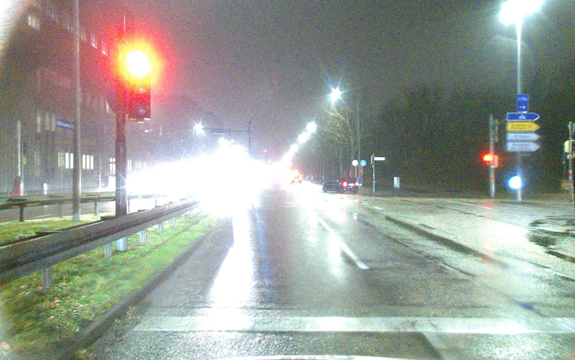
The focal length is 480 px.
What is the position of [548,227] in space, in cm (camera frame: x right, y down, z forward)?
(782, 146, 1474)

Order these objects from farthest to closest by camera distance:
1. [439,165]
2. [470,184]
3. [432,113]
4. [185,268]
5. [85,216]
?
[432,113] > [439,165] > [470,184] > [85,216] > [185,268]

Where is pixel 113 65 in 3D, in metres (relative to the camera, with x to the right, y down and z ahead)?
(-3.09, -1.83, 8.38)

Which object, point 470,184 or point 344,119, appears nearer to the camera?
point 470,184

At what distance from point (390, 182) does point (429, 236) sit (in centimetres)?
5045

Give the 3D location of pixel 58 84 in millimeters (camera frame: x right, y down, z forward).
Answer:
(-27546, -10342, 57003)

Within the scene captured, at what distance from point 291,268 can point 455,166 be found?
49520 millimetres

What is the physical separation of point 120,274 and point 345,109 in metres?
53.6

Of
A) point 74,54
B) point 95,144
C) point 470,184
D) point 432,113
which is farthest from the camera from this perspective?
point 432,113

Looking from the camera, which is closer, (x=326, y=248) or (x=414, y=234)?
(x=326, y=248)

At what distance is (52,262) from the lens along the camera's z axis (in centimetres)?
466

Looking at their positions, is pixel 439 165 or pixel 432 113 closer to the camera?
pixel 439 165

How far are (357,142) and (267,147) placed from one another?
46.2ft

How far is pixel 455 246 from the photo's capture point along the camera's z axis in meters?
10.7

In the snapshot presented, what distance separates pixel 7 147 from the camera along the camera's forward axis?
36.6m

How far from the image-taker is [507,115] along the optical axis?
2603 cm

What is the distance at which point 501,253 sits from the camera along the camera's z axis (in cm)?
994

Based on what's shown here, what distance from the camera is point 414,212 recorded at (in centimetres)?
1952

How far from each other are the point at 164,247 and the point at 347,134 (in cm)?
5002

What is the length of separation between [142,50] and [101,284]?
4533 mm

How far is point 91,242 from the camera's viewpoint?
579 cm

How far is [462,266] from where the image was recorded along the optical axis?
27.7ft

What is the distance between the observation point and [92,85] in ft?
204
